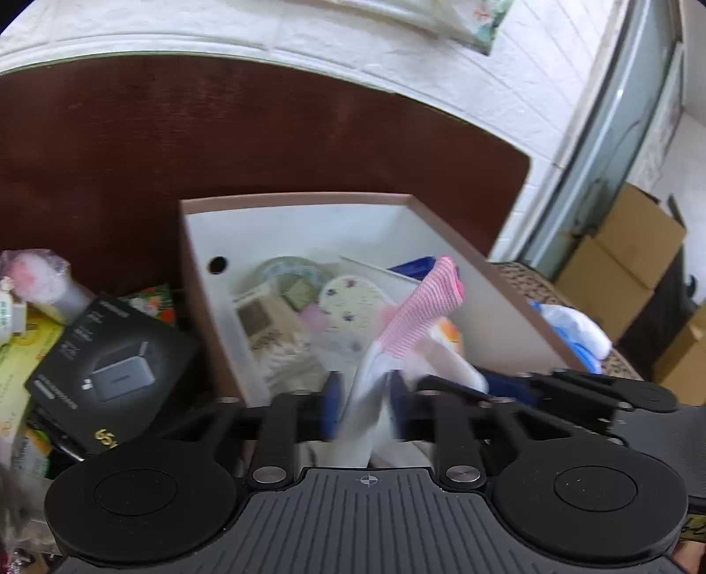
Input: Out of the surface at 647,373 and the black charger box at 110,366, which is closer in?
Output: black charger box at 110,366
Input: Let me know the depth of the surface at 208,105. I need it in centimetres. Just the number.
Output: 20.7
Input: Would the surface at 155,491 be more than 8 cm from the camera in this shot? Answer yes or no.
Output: No
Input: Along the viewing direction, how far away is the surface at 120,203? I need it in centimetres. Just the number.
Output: 21.0
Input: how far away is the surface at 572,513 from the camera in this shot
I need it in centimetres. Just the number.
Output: 4.3
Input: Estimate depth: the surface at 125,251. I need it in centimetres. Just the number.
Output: 23.8
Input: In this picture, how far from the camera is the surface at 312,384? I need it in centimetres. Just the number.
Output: 22.1
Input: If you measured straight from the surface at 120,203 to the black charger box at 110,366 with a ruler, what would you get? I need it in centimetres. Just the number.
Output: 14.1
